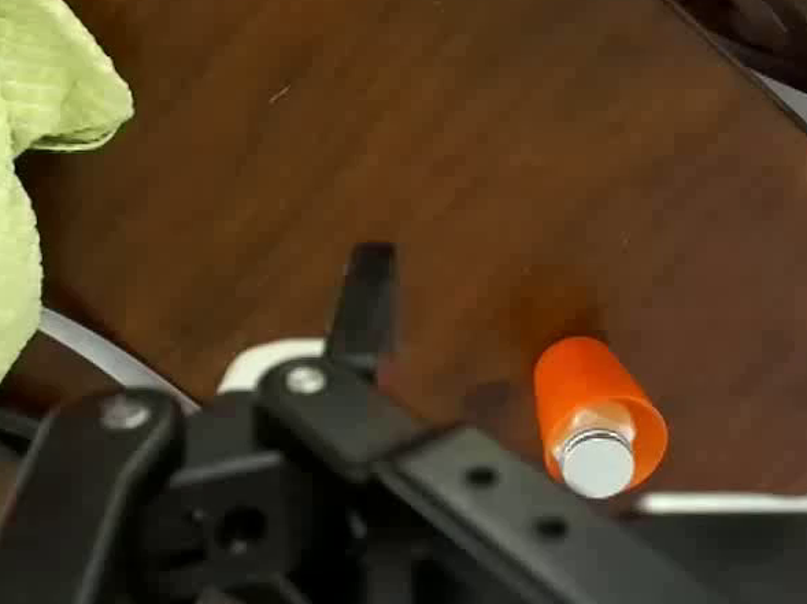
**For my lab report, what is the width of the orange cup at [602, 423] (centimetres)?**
7.2

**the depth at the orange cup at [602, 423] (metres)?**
0.598

